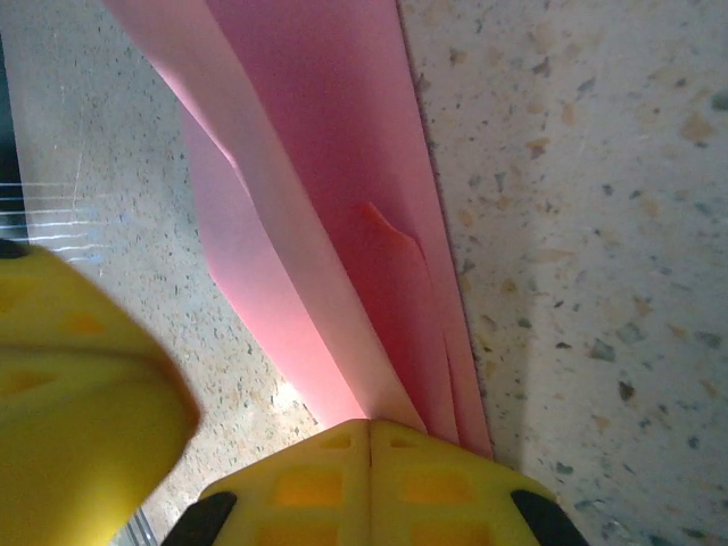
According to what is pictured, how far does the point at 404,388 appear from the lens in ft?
0.274

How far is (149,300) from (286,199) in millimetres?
134

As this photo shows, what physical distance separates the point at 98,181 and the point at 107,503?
0.238 m

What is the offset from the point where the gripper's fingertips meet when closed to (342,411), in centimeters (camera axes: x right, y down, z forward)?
(-0.7, -0.4, 1.0)

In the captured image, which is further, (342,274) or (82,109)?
(82,109)

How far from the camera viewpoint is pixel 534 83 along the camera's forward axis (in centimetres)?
6.1

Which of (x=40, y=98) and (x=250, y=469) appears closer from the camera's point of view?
(x=250, y=469)

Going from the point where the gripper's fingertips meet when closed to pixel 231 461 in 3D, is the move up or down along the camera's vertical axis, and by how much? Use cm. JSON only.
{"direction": "down", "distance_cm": 3.2}

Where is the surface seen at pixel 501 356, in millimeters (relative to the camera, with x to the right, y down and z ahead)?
(22, 13, 71)

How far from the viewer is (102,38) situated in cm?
20.0

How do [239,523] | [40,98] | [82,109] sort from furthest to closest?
[40,98]
[82,109]
[239,523]

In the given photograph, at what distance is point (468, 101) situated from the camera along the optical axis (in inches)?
2.71

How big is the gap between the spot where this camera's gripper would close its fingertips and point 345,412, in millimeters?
12

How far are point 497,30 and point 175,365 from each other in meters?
0.064

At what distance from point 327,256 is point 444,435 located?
0.042 m

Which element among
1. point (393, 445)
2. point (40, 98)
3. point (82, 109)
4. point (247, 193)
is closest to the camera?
point (393, 445)

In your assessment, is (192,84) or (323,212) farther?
(192,84)

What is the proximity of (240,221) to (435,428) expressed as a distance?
79 mm

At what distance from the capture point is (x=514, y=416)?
0.233 feet

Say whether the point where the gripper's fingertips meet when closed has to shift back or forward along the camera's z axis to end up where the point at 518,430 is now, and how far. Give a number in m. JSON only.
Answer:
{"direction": "back", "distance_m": 0.022}

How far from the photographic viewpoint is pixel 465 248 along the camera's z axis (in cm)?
7.3

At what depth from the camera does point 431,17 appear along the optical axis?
0.233 feet

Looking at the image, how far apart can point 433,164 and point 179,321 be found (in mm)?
140

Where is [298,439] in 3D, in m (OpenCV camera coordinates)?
(-0.019, 0.045, 0.124)

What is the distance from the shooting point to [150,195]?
18.2 centimetres

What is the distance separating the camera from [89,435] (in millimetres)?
48

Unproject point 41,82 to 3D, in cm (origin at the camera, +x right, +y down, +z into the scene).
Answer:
(-23.8, -14.3, 32.3)
